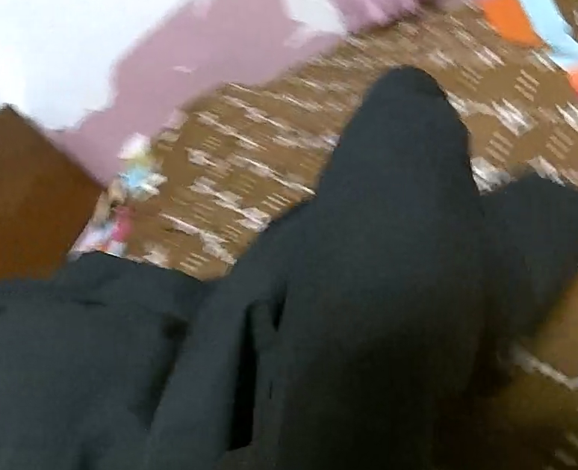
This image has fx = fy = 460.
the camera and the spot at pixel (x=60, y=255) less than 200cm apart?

Yes.

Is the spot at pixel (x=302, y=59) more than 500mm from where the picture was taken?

Yes.

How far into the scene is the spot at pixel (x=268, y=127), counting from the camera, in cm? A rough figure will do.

About 83cm.

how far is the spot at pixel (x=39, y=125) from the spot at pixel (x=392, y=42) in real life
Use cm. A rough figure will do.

About 115cm.

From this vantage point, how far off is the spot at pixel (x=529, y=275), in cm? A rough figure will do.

About 21cm.

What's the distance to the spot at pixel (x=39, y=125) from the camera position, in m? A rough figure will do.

About 1.36m.

